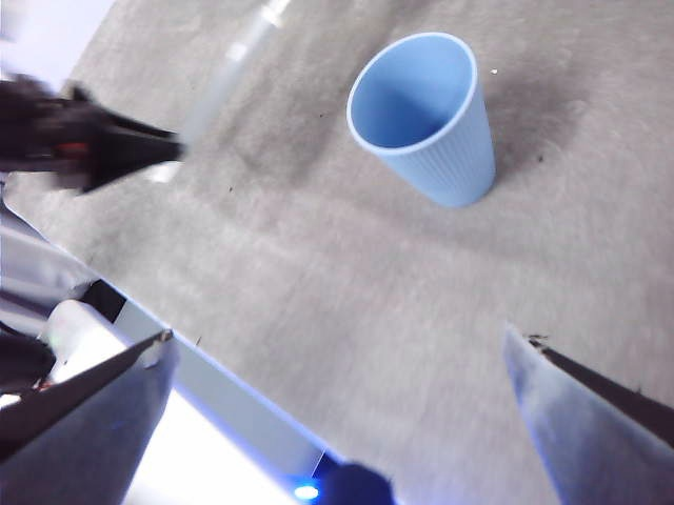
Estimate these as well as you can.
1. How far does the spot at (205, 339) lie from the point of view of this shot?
43.9 cm
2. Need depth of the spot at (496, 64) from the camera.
38.5 cm
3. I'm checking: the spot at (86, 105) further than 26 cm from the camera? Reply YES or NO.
YES
